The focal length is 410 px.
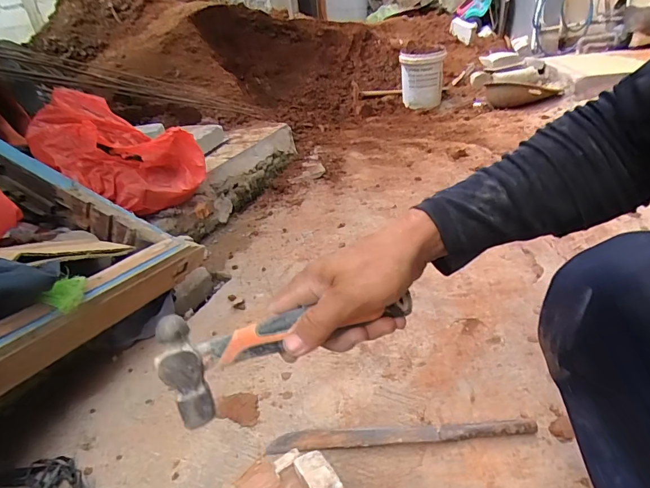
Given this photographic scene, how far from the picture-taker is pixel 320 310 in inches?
12.16

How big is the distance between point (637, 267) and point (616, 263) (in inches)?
0.79

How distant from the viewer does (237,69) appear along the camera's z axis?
106.34 inches

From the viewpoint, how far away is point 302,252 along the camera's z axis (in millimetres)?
1251

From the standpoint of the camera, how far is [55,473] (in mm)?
652

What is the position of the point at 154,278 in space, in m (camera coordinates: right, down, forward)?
(-0.378, 0.075, 0.898)

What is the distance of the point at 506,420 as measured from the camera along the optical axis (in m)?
0.659

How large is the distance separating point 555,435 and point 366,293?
540 millimetres

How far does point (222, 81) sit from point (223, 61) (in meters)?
0.316

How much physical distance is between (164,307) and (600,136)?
0.928m

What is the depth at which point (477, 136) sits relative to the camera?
2.343 m

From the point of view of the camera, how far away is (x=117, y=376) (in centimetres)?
85.7

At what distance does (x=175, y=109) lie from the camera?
2.181 metres

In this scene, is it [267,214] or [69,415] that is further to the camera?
[267,214]

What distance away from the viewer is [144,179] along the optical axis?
1133 millimetres

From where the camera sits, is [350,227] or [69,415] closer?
[69,415]

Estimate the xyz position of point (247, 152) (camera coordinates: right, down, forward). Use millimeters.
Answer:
(-318, -374, 1667)

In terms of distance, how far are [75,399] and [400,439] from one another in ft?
2.095

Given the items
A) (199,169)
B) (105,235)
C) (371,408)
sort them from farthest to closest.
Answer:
(199,169) → (105,235) → (371,408)

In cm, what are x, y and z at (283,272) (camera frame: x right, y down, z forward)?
(-11.9, 8.1, 114.9)

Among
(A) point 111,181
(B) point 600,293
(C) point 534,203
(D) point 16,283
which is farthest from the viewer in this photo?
(A) point 111,181

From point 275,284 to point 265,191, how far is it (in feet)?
2.250

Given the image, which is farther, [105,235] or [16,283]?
[105,235]
